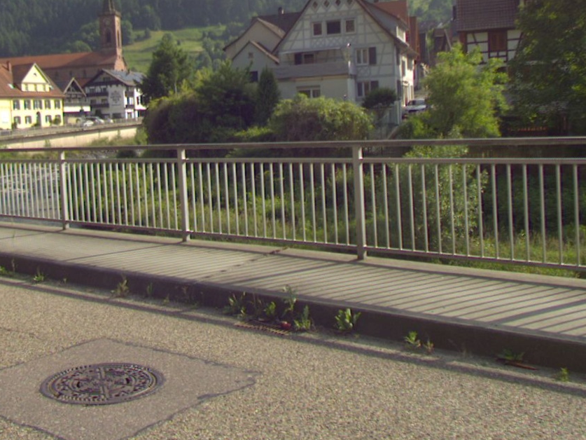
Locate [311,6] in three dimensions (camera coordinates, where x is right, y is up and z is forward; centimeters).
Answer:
(157, 1750, 5843)

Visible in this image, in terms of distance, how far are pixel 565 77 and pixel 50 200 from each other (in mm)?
32693

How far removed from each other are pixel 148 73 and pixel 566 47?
4410 cm

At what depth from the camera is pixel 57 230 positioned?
9290 mm

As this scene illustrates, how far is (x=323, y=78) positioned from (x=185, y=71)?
20.1 metres

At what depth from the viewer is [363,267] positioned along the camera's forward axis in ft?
91.7

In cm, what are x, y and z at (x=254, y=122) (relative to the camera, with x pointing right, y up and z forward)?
(-316, 764, 5633)

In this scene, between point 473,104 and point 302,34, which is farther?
point 302,34

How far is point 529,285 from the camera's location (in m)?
24.9

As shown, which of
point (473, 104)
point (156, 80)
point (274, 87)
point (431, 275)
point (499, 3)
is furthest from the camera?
point (156, 80)

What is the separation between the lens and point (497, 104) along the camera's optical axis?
4455cm

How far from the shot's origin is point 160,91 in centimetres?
6721

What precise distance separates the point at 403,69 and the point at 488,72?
18137 millimetres

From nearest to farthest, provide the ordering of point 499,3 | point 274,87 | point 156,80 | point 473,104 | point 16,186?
point 16,186
point 473,104
point 274,87
point 499,3
point 156,80

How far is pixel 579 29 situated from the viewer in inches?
1322

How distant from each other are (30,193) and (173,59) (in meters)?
60.6

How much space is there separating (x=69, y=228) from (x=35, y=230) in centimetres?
48

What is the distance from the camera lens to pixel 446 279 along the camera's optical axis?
1061 inches

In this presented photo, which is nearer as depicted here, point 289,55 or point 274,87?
point 274,87

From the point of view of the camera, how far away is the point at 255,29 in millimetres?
77300

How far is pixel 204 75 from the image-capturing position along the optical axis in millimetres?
56172

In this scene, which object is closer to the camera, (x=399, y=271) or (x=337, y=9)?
(x=399, y=271)

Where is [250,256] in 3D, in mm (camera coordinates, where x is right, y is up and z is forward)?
(-1951, -1560, 31962)
